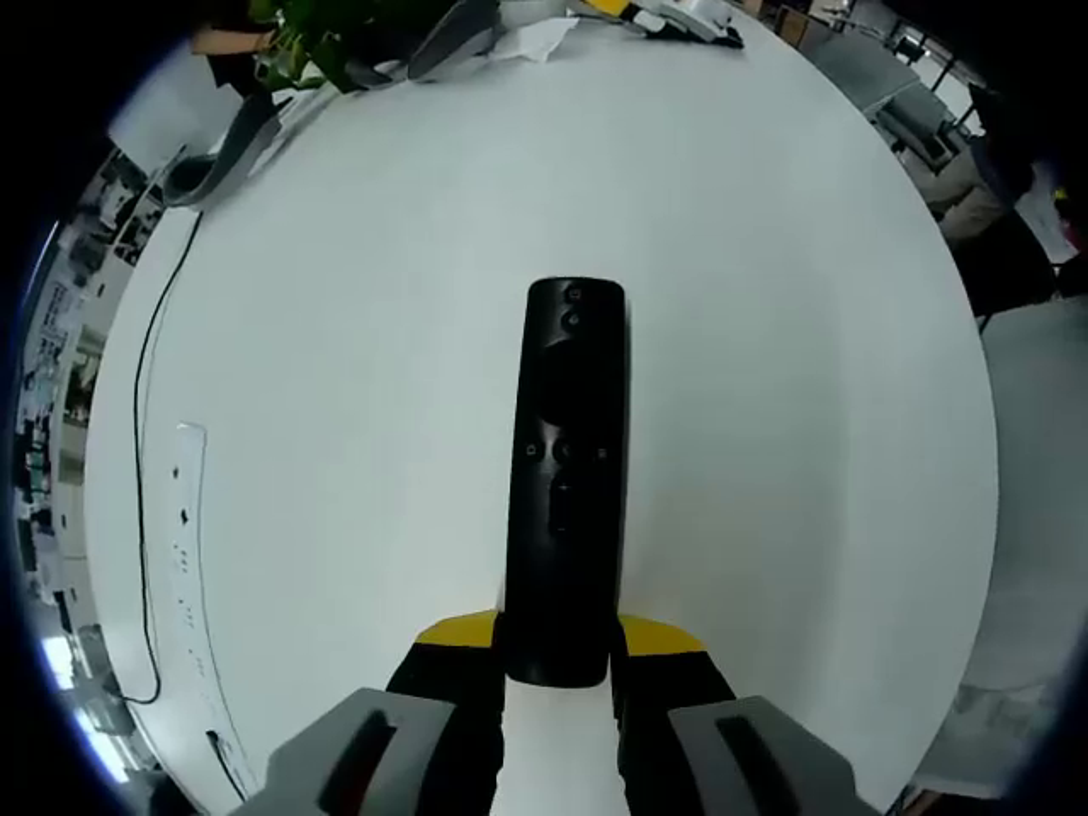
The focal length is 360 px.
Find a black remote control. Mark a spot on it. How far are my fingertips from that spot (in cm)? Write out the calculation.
Where the fingertips would meet: pixel (555, 573), depth: about 12.4 cm
Black remote control: pixel (556, 624), depth: about 9.9 cm
Forward = object depth - fingertip depth = 9.9 - 12.4 = -2.5 cm
Right of the fingertips: about 0.1 cm
Down from the fingertips: about 0.7 cm
Total distance = sqrt(forward^2 + right^2 + down^2) = sqrt((-2.5)^2 + 0.1^2 + 0.7^2) = 2.6 cm
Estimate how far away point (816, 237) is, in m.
0.146
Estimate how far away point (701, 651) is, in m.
0.076
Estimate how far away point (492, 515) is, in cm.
12.9
